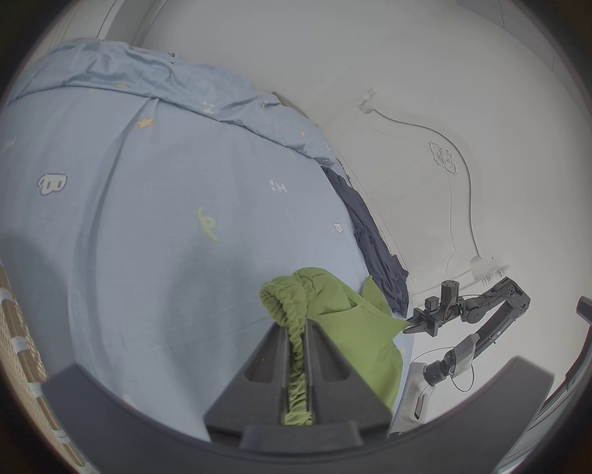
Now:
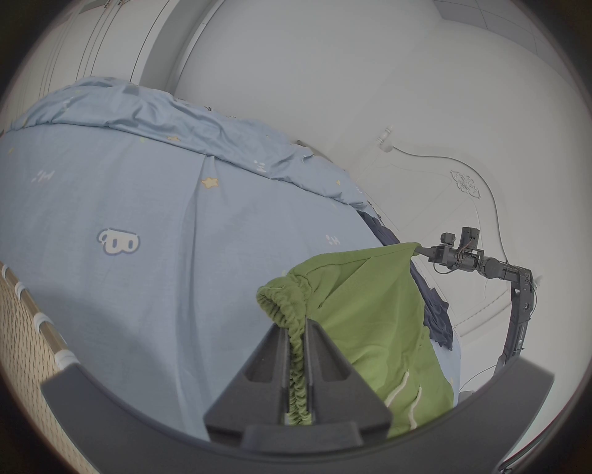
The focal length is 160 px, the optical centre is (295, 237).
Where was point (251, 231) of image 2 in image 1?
[174, 167]
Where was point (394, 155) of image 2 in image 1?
[372, 118]
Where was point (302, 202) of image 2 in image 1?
[251, 146]
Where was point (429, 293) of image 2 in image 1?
[389, 259]
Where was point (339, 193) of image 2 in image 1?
[302, 144]
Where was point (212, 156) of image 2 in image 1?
[156, 99]
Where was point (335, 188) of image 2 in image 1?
[297, 138]
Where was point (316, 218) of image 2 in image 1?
[263, 164]
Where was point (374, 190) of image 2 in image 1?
[347, 151]
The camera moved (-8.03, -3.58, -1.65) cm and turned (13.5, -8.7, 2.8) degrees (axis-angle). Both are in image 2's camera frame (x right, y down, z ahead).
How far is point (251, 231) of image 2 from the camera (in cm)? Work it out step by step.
Match in image 1: (174, 167)
Lens distortion: too large to triangulate
Estimated depth ~ 25.1 cm
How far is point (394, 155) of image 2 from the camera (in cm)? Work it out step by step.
Match in image 1: (372, 118)
Lens distortion: too large to triangulate
Estimated depth ~ 97.2 cm
